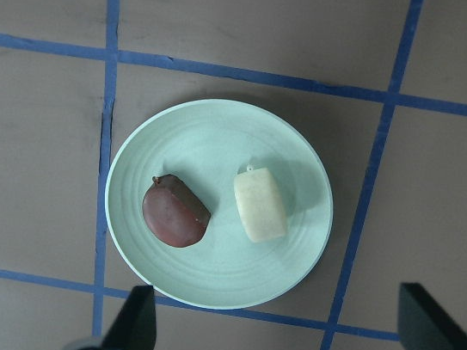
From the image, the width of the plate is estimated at 8 inches.
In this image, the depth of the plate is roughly 14 inches.
